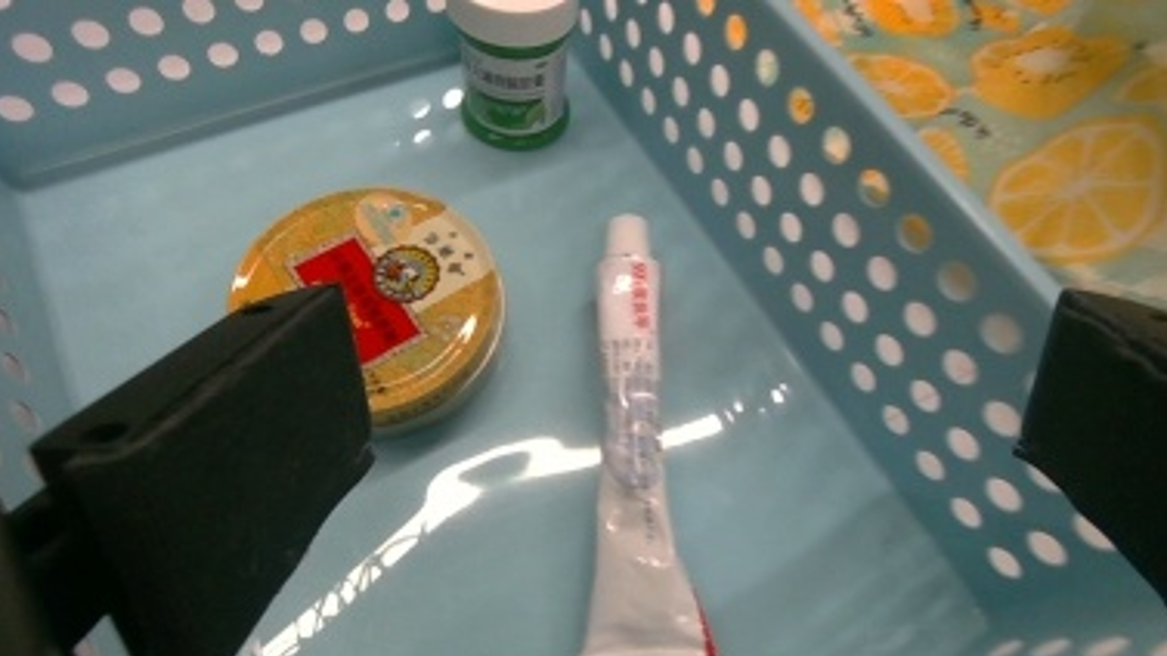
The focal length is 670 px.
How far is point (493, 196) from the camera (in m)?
0.23
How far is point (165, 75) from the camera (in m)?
0.21
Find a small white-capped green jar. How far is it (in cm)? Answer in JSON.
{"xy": [515, 72], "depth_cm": 21.0}
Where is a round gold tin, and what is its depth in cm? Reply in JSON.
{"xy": [400, 292], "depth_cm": 18.0}
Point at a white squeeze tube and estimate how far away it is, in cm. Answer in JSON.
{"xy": [633, 512], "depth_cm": 16.6}
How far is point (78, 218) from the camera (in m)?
0.21
